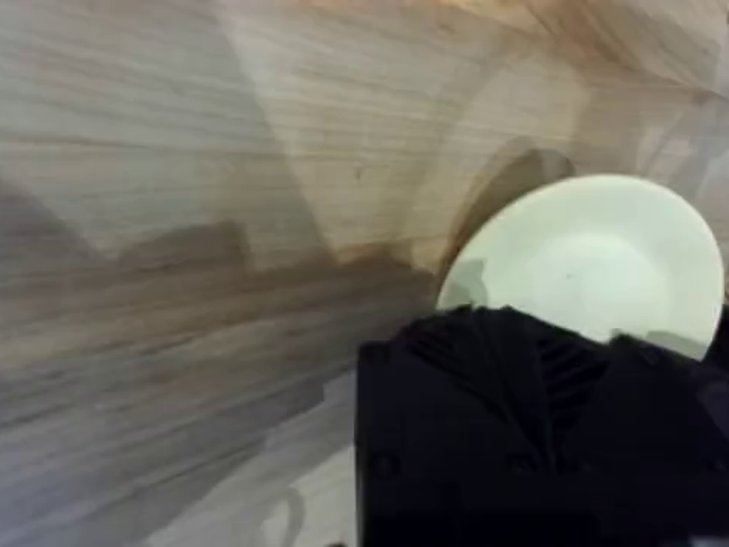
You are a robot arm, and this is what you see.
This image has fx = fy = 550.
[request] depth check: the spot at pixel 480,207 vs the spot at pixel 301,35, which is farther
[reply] the spot at pixel 480,207
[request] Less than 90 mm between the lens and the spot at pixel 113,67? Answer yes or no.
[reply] no
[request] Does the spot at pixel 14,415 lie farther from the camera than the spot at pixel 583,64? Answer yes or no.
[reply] no
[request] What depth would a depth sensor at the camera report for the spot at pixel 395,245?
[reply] 179 mm
